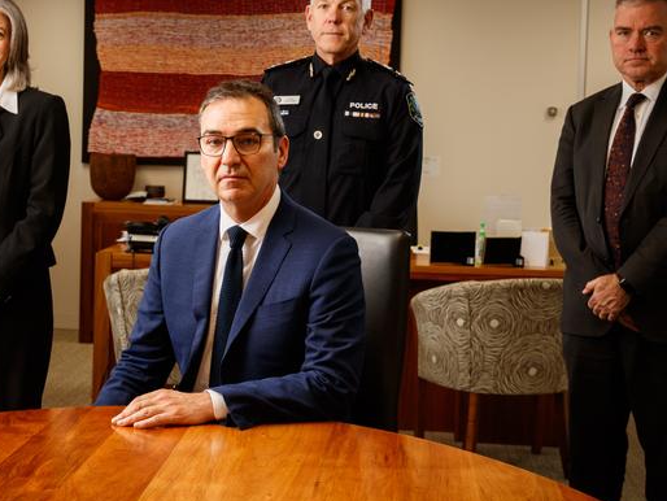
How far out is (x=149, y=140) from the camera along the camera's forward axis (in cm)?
629

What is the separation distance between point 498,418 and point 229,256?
2.44 meters

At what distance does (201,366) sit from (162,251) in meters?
0.26

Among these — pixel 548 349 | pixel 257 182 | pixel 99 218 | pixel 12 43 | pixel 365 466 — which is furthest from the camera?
pixel 99 218

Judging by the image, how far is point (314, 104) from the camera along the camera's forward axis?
299cm

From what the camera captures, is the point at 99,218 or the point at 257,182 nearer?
the point at 257,182

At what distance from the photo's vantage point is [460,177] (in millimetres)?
6293

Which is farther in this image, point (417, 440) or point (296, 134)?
point (296, 134)

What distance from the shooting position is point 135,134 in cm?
630

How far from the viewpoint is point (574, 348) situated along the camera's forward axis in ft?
8.90

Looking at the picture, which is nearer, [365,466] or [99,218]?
[365,466]

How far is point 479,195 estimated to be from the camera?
6.30 m

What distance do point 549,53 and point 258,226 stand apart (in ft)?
15.6

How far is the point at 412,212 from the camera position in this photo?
3.06 metres

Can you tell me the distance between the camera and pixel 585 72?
619 centimetres

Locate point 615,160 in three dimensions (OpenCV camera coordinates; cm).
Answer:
(80, -26, 266)

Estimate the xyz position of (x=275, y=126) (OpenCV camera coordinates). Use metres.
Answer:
(-0.12, -0.26, 1.93)

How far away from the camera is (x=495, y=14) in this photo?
20.3 feet

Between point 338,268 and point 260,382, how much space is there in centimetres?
31

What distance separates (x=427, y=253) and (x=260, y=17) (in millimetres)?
2624

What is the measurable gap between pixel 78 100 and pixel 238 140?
15.9ft

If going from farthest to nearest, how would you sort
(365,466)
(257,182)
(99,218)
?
1. (99,218)
2. (257,182)
3. (365,466)

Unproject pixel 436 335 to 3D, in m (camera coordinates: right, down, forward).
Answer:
(0.37, 0.31, 3.41)
